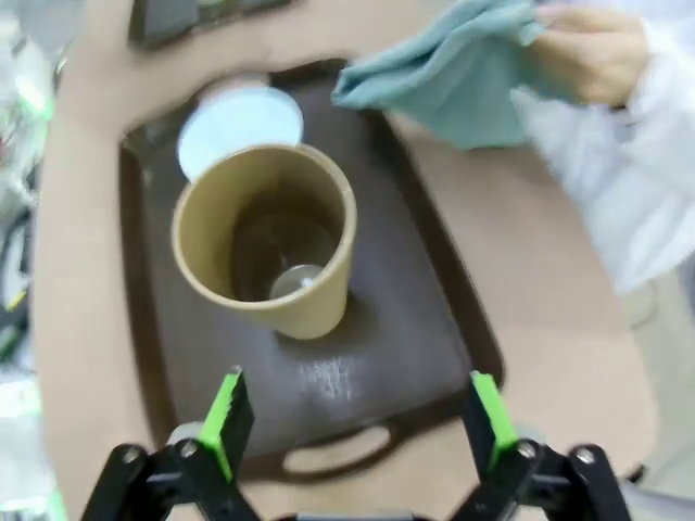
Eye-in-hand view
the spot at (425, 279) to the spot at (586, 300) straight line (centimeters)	15.7
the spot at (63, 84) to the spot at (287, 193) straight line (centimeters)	55.5
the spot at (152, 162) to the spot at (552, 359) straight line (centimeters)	44.3
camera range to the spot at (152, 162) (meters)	0.382
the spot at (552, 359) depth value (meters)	0.302
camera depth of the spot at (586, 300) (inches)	12.6
